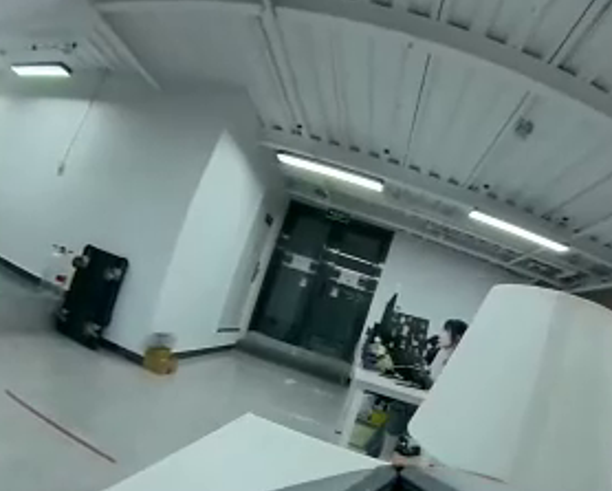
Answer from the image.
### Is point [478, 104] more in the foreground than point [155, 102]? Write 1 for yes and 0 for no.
1

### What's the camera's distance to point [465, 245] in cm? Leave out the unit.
390

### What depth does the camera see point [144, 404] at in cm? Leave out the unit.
221

